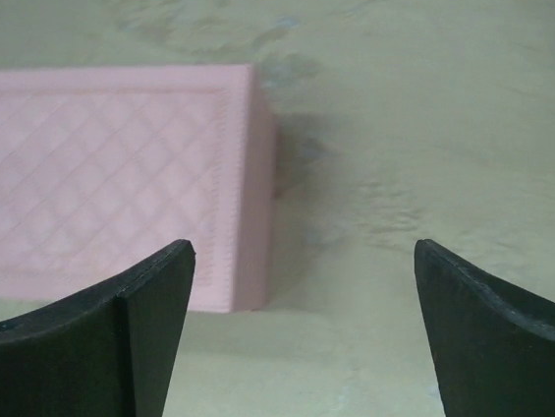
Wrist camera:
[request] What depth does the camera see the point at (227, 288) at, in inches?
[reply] 10.8 in.
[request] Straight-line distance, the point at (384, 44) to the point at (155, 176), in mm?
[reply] Around 248 mm.
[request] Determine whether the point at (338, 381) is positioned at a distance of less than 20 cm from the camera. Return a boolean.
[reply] false
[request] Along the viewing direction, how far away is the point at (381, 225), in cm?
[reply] I'd estimate 36.6 cm.
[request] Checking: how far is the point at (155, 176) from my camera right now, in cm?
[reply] Around 29.9 cm.
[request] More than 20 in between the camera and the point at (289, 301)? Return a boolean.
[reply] false
